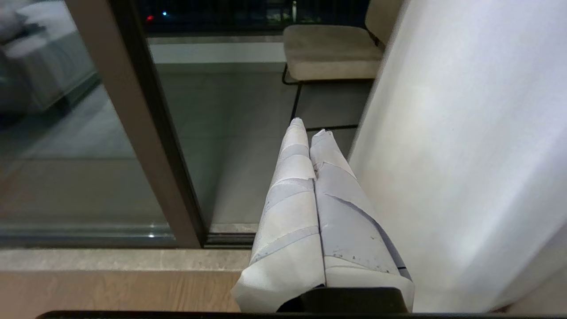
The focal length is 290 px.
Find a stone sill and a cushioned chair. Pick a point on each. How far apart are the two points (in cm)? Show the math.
Stone sill: pixel (110, 259), depth ≈ 105.3 cm
Cushioned chair: pixel (329, 53), depth ≈ 150.7 cm
Gap across the image ≈ 128.8 cm
Depth gap = 150.7 − 105.3 = 45.4 cm
Straight-line distance = √(gap across the image² + depth gap²) = √(128.8² + 45.4²) = 136.6 cm
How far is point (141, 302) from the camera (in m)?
0.955
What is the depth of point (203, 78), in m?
2.104
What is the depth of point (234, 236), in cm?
115.9
